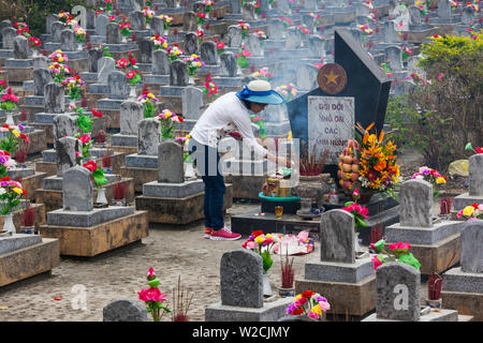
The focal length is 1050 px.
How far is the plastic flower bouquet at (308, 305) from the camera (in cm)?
818.0
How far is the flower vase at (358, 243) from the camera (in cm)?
1017.2
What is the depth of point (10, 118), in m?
17.656
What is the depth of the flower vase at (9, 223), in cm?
1130.5
